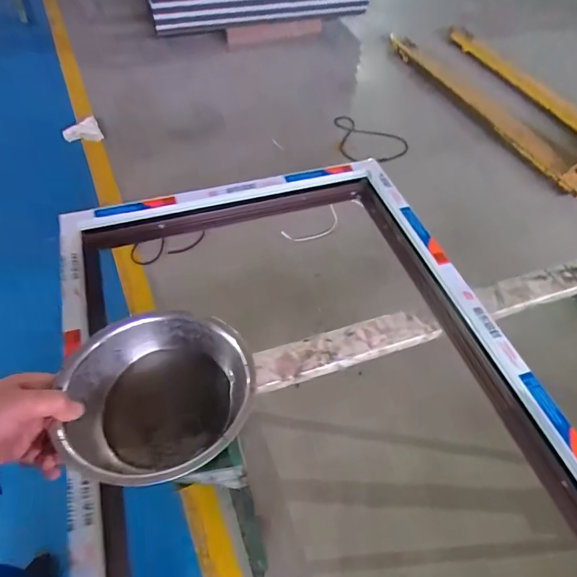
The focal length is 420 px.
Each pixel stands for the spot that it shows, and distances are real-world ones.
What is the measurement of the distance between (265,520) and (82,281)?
0.98 m

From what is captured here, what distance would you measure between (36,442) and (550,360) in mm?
2148

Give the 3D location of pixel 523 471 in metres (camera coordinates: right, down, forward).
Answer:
(0.774, 0.601, 1.369)

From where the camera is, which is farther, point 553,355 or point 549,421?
point 553,355

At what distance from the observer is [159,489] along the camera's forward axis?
1.09m

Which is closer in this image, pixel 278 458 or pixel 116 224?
pixel 116 224

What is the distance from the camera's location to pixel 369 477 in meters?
1.38

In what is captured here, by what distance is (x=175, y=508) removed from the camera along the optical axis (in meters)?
1.14

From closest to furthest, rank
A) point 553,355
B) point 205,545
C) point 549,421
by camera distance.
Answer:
1. point 549,421
2. point 205,545
3. point 553,355

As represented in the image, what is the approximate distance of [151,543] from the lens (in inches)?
41.08

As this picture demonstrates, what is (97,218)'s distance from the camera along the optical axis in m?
0.80

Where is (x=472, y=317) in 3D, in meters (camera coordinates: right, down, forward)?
(0.306, 0.049, 0.692)

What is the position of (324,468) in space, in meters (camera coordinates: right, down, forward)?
(0.123, 0.608, 1.408)

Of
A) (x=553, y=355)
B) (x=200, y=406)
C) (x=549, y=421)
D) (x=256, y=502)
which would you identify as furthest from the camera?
(x=553, y=355)

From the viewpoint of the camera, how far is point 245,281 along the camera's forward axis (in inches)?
74.64

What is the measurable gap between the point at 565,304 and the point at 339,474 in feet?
4.28

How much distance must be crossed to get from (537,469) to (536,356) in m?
1.57

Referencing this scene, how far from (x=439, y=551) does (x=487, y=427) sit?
452 millimetres

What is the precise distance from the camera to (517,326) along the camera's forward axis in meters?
2.03

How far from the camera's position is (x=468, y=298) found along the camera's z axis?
0.71m

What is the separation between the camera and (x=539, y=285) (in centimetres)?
84.7

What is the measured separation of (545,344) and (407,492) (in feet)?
3.61

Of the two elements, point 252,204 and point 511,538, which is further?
point 511,538
